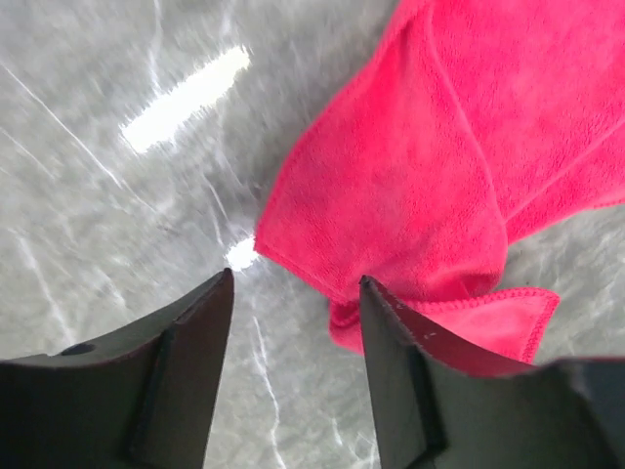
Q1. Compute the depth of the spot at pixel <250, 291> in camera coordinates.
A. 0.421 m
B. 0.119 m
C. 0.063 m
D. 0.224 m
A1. D

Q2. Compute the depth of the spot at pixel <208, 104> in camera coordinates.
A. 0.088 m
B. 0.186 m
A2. B

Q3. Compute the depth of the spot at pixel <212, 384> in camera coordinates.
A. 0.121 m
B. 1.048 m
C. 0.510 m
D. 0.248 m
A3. A

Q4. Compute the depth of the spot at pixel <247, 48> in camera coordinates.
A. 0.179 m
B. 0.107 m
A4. A

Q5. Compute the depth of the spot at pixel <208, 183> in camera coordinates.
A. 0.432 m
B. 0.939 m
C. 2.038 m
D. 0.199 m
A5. D

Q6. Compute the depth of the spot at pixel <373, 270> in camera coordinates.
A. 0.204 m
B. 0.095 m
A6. A

